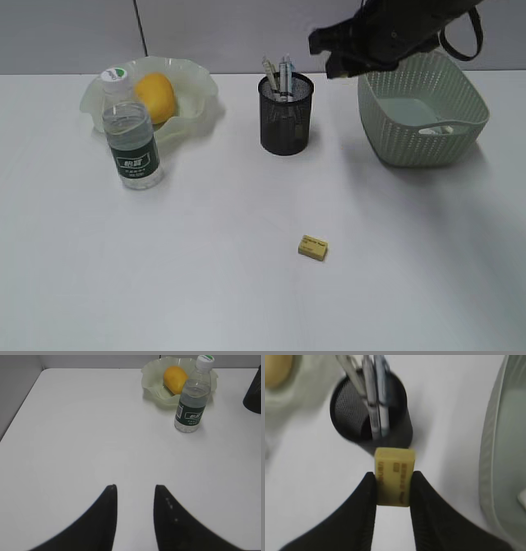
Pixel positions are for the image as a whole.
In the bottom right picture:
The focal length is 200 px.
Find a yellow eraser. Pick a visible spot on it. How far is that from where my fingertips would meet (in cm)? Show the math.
Where the fingertips would meet: pixel (394, 487), depth ≈ 12.1 cm
Yellow eraser: pixel (394, 475), depth ≈ 10.4 cm
Forward = object depth - fingertip depth = 10.4 - 12.1 = -1.7 cm
Right of the fingertips ≈ 0.0 cm
Down from the fingertips ≈ -1.0 cm
Straight-line distance = √(forward² + right² + down²) = √((-1.7)² + 0.0² + (-1.0)²) = 2.0 cm
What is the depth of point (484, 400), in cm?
27.0
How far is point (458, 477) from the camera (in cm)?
25.2
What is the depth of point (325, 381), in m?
0.307
